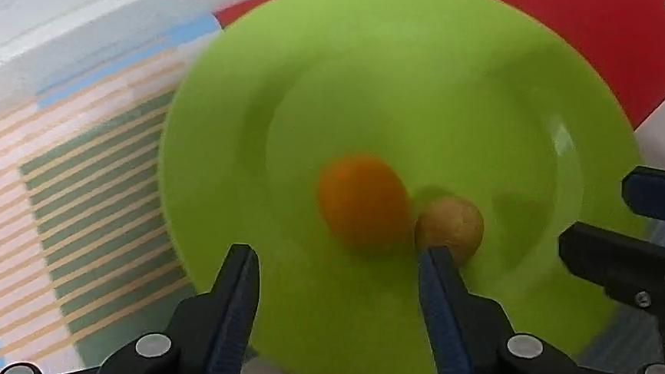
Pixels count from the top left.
The distance separating the lime green plate @ (x=478, y=104) and the small orange @ (x=363, y=197) is roughly 0.090 m.
Looking through the camera, the lime green plate @ (x=478, y=104) is about 0.224 m away.
The width of the small orange @ (x=363, y=197) is 0.033 m.
